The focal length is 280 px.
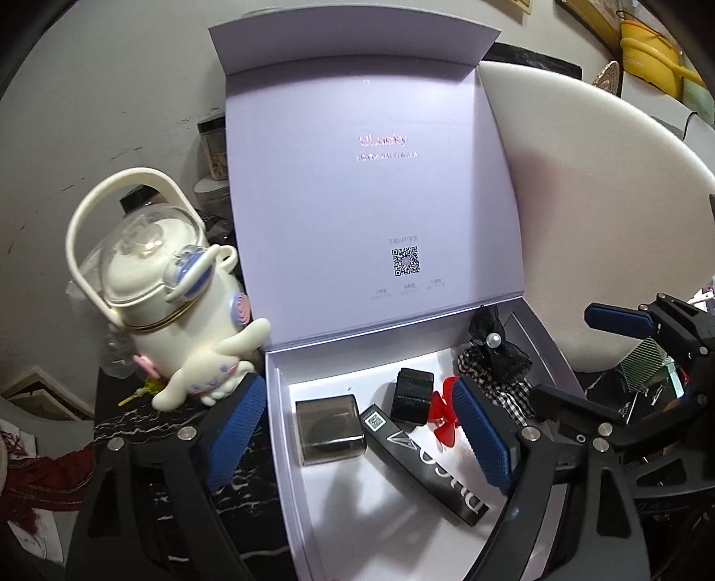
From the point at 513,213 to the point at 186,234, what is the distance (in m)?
0.243

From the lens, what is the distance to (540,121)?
0.461 ft

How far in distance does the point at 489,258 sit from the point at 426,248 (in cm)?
5.7

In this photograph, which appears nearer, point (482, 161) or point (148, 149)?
point (482, 161)

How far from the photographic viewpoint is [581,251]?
0.163 m

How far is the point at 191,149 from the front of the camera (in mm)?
273

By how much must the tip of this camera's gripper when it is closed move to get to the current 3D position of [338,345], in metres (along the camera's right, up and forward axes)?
(-0.013, 0.004, 0.066)

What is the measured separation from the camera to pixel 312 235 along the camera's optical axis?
17.7 centimetres

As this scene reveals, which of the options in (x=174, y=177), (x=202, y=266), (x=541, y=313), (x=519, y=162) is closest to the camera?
(x=202, y=266)

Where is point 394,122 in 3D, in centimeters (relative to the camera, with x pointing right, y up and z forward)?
(2.8, 13.3, 17.0)

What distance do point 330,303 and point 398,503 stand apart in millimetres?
157

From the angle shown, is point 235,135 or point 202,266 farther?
point 235,135

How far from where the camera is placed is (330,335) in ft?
0.629

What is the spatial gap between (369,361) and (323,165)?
0.156 meters

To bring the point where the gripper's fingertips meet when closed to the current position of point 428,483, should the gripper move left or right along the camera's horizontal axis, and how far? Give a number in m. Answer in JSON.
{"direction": "right", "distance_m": 0.048}

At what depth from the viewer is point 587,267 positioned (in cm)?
16.4

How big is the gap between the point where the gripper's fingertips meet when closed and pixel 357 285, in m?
0.073

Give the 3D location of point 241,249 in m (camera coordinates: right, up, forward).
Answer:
(-0.078, 0.036, 0.171)

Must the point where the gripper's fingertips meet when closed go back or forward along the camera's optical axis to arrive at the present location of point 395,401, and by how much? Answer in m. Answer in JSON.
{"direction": "forward", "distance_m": 0.048}

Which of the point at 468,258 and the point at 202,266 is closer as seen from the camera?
the point at 202,266

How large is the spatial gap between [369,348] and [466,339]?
98 millimetres

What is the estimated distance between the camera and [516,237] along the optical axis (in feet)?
0.659

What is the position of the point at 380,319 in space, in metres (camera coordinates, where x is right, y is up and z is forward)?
(0.018, -0.012, 0.195)

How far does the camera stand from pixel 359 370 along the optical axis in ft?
0.760

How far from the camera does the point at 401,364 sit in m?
0.235

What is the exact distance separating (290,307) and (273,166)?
99mm

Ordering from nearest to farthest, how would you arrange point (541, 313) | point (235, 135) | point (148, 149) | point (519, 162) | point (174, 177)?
1. point (235, 135)
2. point (519, 162)
3. point (541, 313)
4. point (148, 149)
5. point (174, 177)
